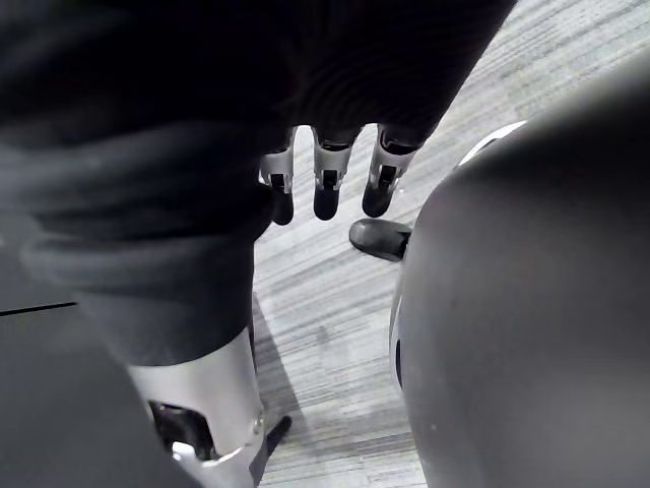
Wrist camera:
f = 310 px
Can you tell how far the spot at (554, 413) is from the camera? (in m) Around 0.071 m.
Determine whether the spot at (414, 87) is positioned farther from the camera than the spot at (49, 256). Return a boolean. True
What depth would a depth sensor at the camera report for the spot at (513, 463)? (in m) Around 0.079 m.
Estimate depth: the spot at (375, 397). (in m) Around 0.583 m.
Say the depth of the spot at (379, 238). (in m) Around 0.535 m.
